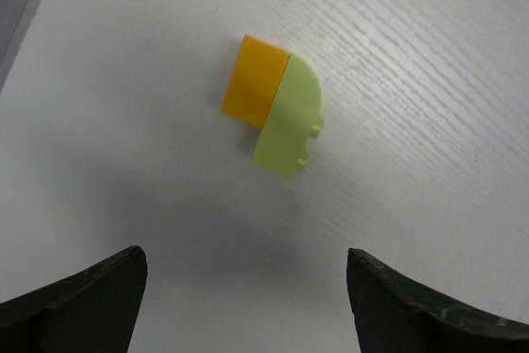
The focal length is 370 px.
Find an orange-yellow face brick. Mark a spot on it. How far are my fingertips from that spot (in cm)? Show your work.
Where the fingertips would meet: at (244, 256), depth ≈ 14.9 cm
Orange-yellow face brick: at (261, 62), depth ≈ 14.5 cm
Forward = object depth − fingertip depth = 14.5 − 14.9 = -0.4 cm
Right of the fingertips ≈ 0.7 cm
Down from the fingertips ≈ -7.7 cm
Distance = √(forward² + right² + down²) = √((-0.4)² + 0.7² + (-7.7)²) = 7.7 cm
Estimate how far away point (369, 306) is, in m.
0.12
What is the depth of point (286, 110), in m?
0.15
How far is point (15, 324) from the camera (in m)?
0.07
